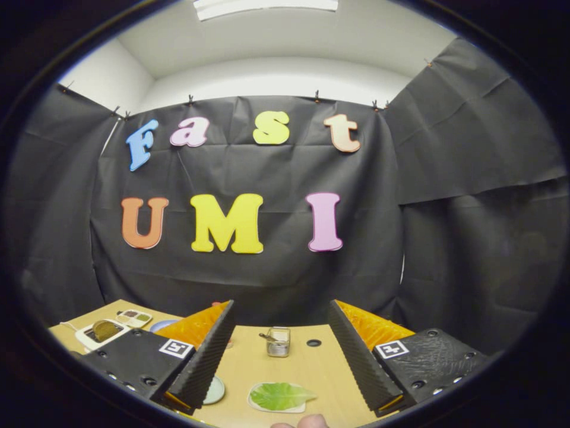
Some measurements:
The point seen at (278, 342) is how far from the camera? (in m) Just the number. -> 0.481
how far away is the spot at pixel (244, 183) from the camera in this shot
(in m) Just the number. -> 0.883
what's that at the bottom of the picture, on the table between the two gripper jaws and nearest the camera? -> it's a green leaf lying on something pale.
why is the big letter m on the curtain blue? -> it isn't blue, the m is yellow
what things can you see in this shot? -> colorful letters, black curtains, a table, a leaf, a small container, gripper jaws and a ceiling light
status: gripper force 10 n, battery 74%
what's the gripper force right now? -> the gripper force is 10 n.
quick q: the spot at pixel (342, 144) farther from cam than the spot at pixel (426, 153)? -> Yes.
